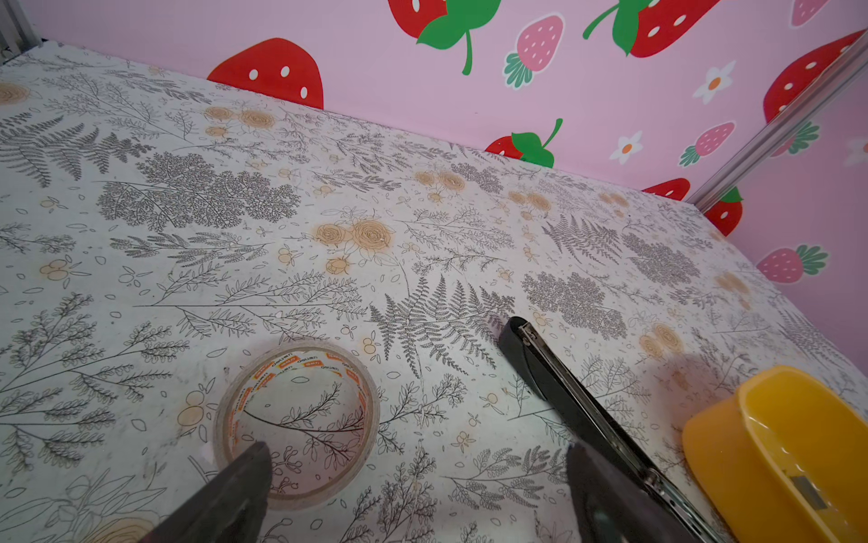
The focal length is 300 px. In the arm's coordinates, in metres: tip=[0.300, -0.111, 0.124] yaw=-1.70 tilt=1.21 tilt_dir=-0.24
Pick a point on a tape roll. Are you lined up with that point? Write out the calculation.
Tape roll: at (301, 423)
Where the gripper would land if it went straight down: (363, 517)
Offset right in the image ≈ -0.046 m
Offset up in the image ≈ 0.045 m
Image right, in the arm's axes = (cos(yaw), sin(yaw)) = (cos(-1.70), sin(-1.70)) = (-0.129, -0.992)
Image up, in the arm's axes = (-sin(yaw), cos(yaw)) = (0.992, -0.129)
Move = offset right · image right + offset up · image up = -0.046 · (-0.129, -0.992) + 0.045 · (0.992, -0.129) = (0.051, 0.040) m
Goal = tip + move = (0.300, -0.111) + (0.051, 0.040) = (0.351, -0.071) m
Length of the move = √(0.051² + 0.040²) = 0.065 m
Lined up (within 0.02 m)? 0.065 ≥ 0.02, so no
